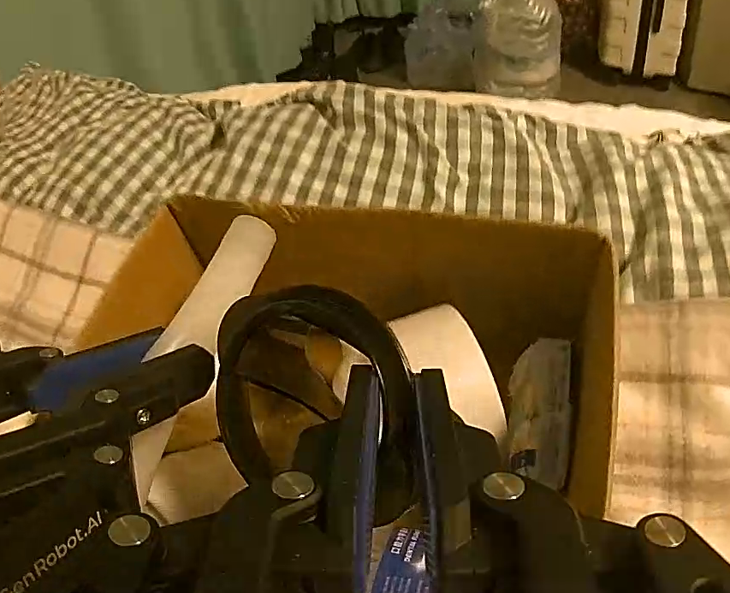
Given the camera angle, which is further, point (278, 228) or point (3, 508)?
point (278, 228)

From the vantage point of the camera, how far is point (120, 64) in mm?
1012

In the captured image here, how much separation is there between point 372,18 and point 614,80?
1.073 m

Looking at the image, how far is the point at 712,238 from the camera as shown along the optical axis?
0.281 m

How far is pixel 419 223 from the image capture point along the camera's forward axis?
0.740 feet

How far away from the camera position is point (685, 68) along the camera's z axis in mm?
1474

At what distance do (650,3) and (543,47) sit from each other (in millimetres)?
432

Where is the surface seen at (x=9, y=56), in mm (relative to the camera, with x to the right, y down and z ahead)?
(-646, -405, 715)

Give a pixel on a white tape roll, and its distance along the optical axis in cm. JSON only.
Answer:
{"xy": [454, 356], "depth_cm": 21.2}

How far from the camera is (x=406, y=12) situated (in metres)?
2.028

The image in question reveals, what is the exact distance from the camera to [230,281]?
0.203 meters

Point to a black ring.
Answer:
(258, 356)

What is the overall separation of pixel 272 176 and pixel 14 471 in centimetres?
32.5

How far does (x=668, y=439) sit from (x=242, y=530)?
0.234m

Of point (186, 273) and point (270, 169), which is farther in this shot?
point (270, 169)

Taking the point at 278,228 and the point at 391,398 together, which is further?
the point at 278,228

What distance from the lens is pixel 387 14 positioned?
2049mm

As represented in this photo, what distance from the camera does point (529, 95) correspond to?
1.479m

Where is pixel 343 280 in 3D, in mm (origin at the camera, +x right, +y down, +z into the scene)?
(-11, -8, 266)
